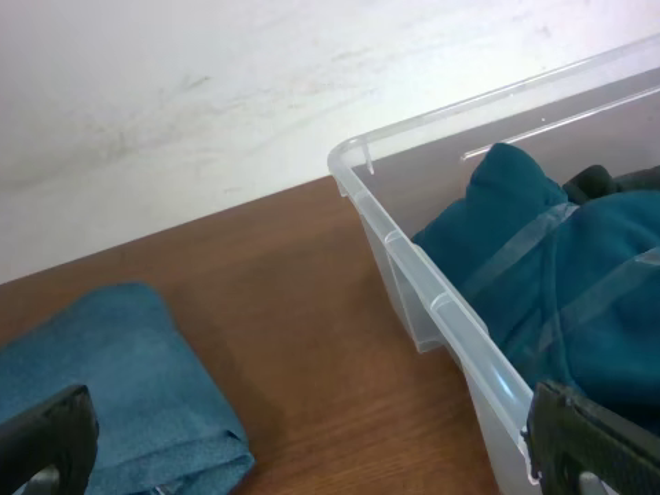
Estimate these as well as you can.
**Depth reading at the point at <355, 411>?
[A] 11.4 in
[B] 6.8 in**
A

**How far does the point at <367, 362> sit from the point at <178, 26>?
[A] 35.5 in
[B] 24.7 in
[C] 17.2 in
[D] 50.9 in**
C

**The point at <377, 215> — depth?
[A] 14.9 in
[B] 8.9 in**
B

